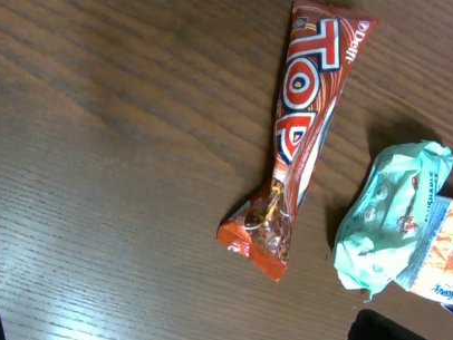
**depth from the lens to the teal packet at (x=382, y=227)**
24.1 centimeters.

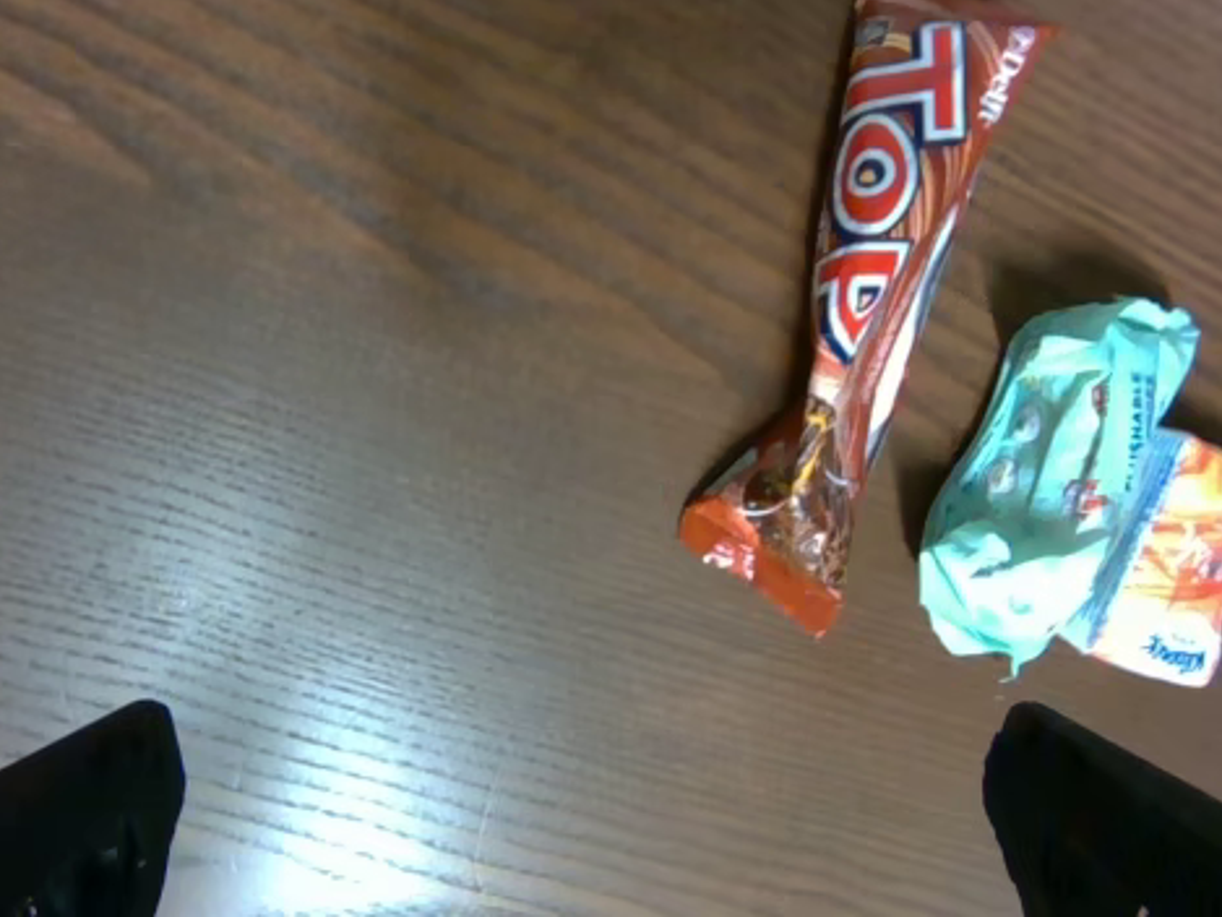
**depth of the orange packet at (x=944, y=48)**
21.5 centimeters.

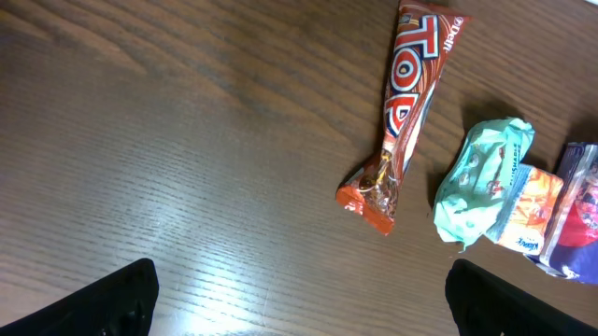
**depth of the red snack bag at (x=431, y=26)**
20.9 centimeters.

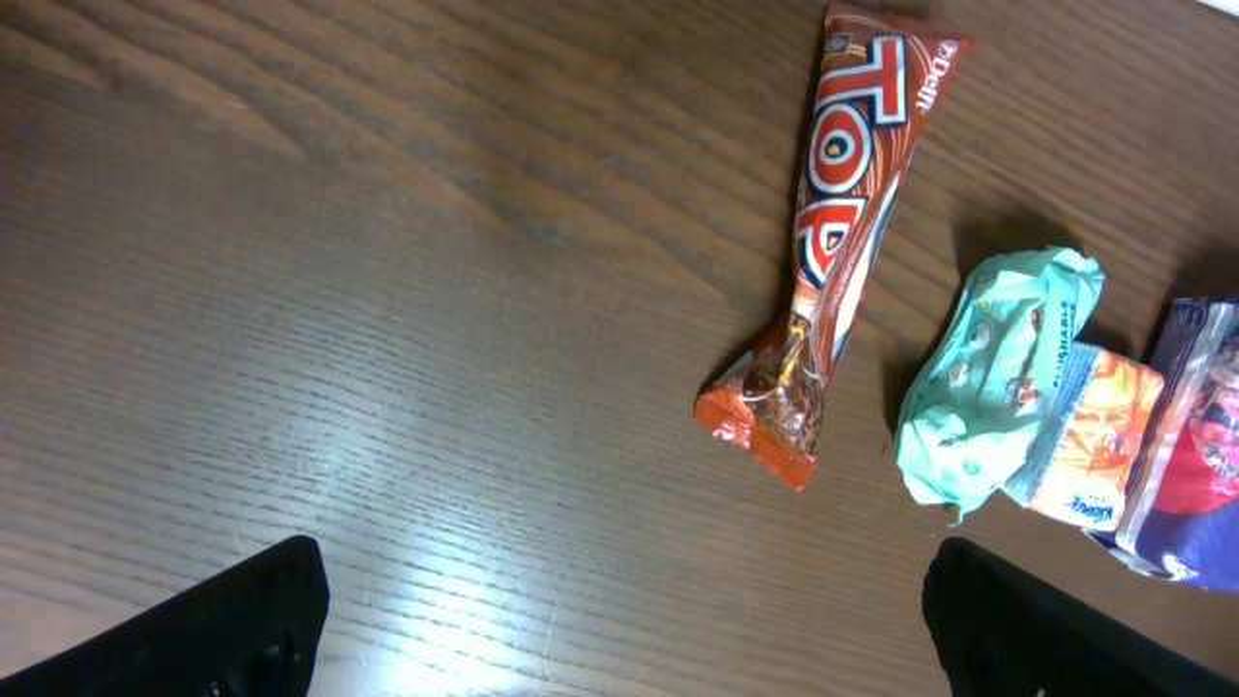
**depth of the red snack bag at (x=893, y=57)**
21.0 centimeters.

